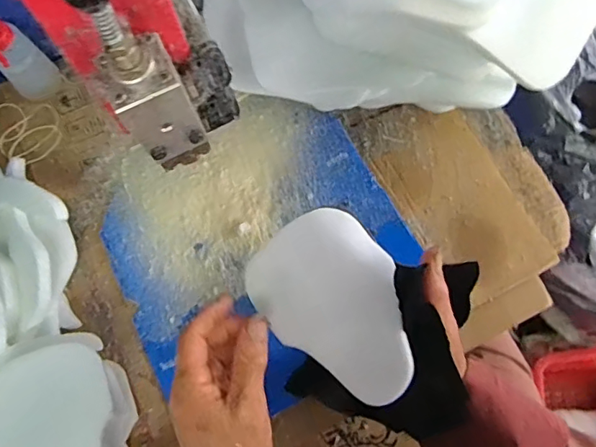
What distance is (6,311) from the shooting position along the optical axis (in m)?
0.482

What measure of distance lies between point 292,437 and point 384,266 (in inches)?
11.60

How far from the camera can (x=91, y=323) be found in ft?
1.705

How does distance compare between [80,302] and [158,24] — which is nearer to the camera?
[158,24]

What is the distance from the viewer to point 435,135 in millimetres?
579

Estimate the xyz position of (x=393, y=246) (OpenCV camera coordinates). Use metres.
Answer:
(0.101, 0.025, 0.534)

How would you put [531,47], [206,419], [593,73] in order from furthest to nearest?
[593,73], [531,47], [206,419]

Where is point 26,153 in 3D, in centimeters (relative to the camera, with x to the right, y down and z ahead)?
(-31.3, -8.0, 58.2)

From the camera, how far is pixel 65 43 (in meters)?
0.236

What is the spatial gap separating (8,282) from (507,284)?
1.662 ft

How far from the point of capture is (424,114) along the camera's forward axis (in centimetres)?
58.5

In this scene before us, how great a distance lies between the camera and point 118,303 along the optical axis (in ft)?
1.745

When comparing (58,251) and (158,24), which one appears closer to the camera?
(158,24)

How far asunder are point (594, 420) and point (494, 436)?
834 millimetres

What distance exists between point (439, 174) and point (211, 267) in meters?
0.271

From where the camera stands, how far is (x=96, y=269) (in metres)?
0.543

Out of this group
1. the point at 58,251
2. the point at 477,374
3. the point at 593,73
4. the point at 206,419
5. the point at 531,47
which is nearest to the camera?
the point at 206,419

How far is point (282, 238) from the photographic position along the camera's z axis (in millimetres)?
373

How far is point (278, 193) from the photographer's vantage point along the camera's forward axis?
55.5 cm

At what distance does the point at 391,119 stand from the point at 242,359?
0.353 meters

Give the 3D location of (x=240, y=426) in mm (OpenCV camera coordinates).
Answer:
(-37, 131, 325)

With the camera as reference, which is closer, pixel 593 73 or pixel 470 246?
pixel 470 246

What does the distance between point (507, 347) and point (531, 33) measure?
1.182 feet
